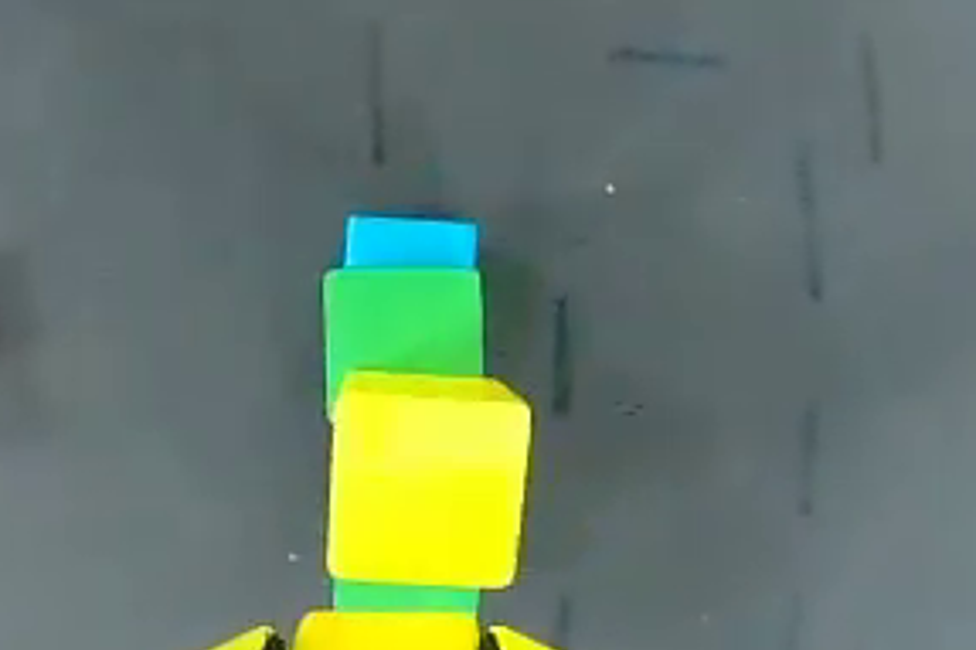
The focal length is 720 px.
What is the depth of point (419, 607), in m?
0.143
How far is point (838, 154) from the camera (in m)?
0.187
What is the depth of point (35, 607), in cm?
20.2
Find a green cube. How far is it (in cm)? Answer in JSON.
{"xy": [389, 318], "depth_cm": 13.4}
